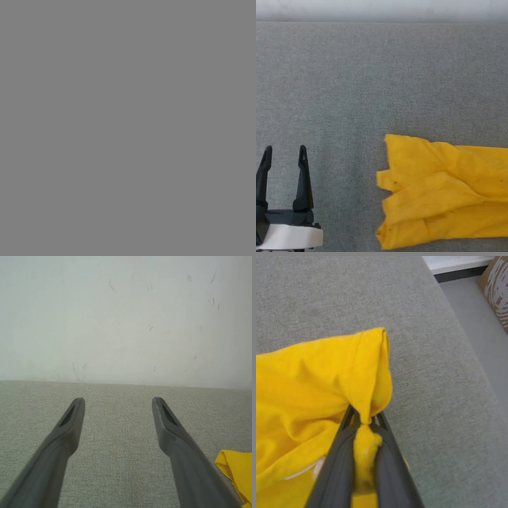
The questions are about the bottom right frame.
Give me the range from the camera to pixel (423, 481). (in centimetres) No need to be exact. Looks like 14 centimetres.
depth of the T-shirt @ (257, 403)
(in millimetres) 106 millimetres or so.
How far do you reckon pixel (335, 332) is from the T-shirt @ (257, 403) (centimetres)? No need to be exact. I'd say 9 centimetres.
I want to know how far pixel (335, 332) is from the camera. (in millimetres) Depth: 153 millimetres.
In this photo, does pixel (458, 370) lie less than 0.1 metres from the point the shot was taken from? No.
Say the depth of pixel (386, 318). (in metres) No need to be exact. It's 0.17 metres away.
